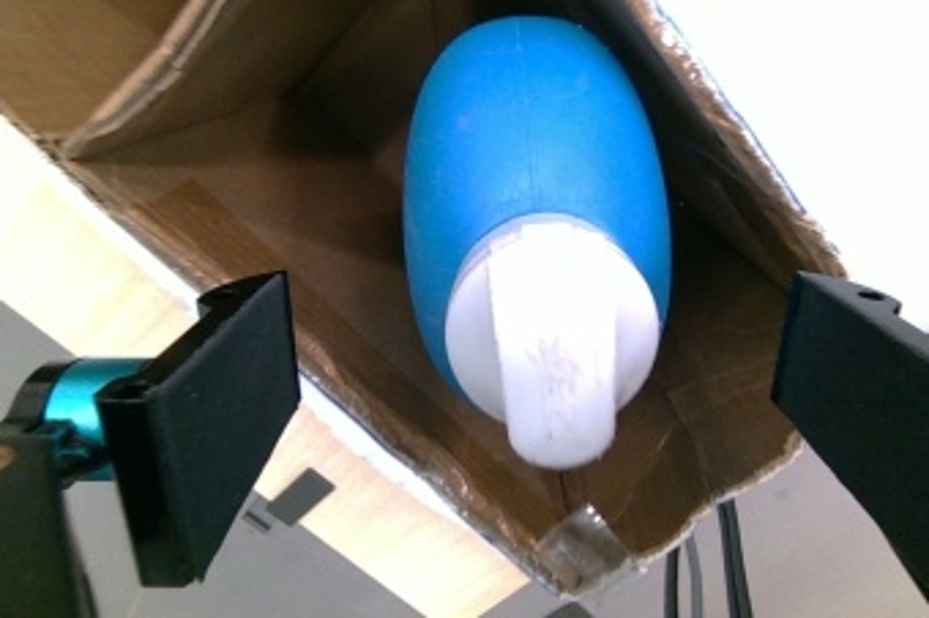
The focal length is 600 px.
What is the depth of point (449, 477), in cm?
14.2
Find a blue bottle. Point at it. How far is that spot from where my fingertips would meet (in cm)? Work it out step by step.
Where the fingertips would meet: pixel (534, 329), depth: about 11.4 cm
Blue bottle: pixel (536, 239), depth: about 8.6 cm
Forward = object depth - fingertip depth = 8.6 - 11.4 = -2.8 cm
Right of the fingertips: about -0.2 cm
Down from the fingertips: about -1.5 cm
Distance = sqrt(forward^2 + right^2 + down^2) = sqrt((-2.8)^2 + (-0.2)^2 + (-1.5)^2) = 3.2 cm
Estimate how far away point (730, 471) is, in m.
0.144
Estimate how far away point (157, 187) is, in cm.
12.3
